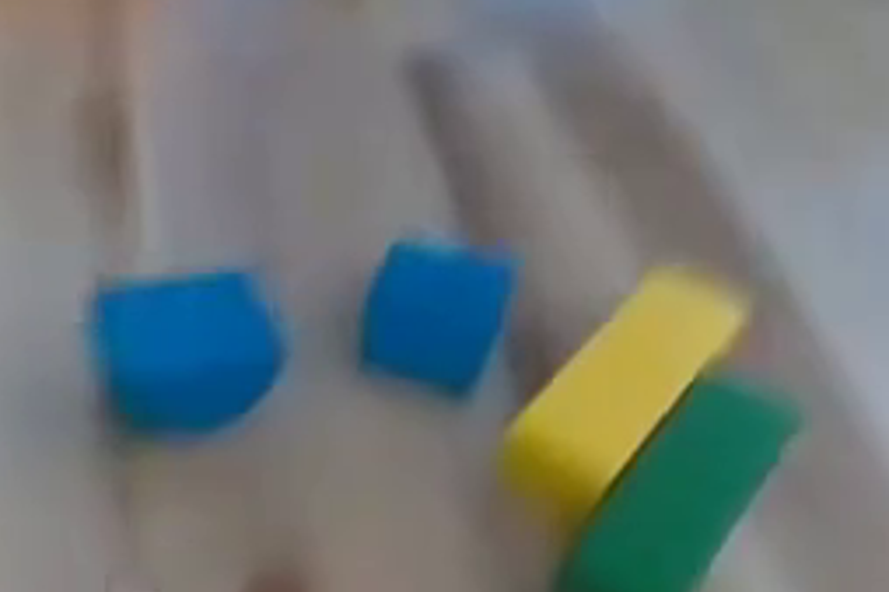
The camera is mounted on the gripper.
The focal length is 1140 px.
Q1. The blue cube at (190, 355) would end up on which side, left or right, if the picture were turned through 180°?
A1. right

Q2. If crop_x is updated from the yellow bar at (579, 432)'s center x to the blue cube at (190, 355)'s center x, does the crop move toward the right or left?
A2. left

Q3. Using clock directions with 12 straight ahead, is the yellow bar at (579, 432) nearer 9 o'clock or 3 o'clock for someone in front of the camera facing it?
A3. 9 o'clock

